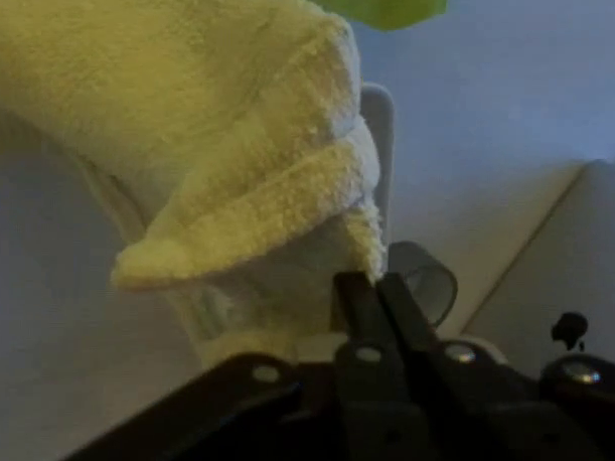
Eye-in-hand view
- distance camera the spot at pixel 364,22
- 593 millimeters
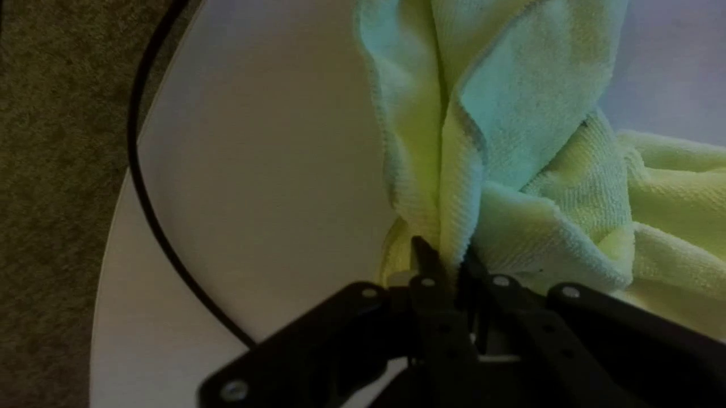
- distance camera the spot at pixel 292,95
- 259 millimeters
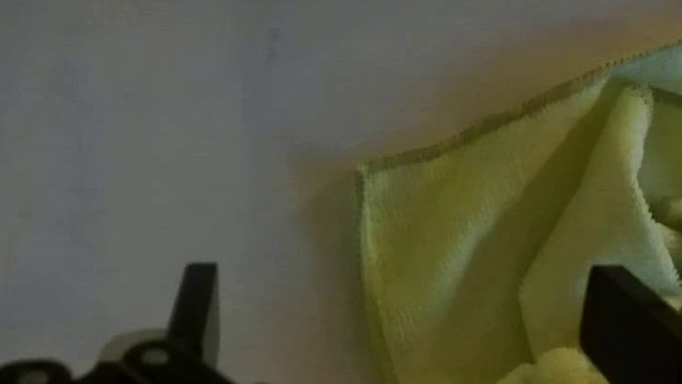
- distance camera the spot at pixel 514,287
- 270 millimeters
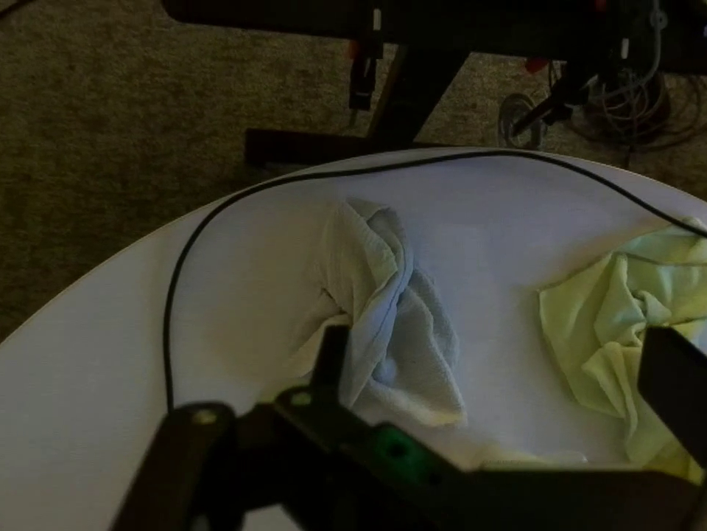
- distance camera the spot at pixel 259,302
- 574 millimeters
